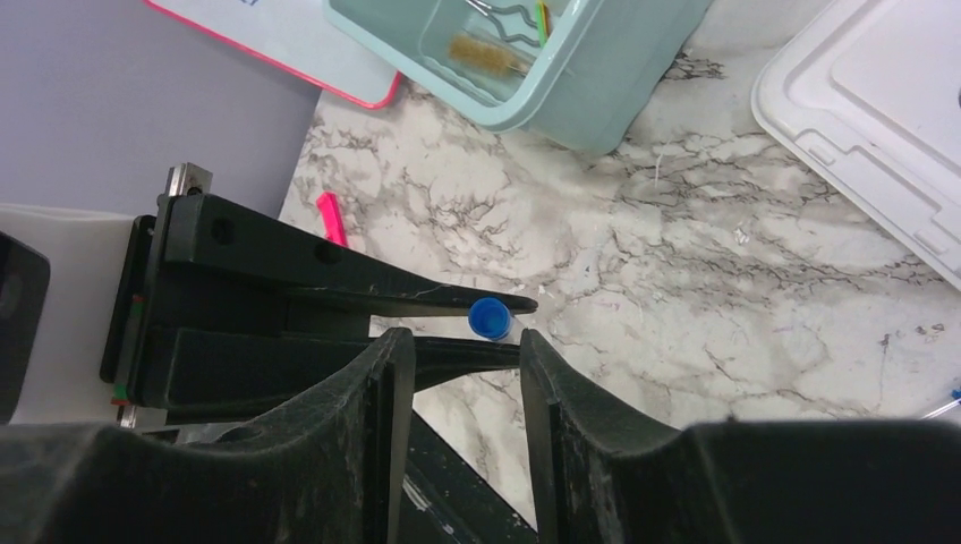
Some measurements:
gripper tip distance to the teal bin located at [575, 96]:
21 cm
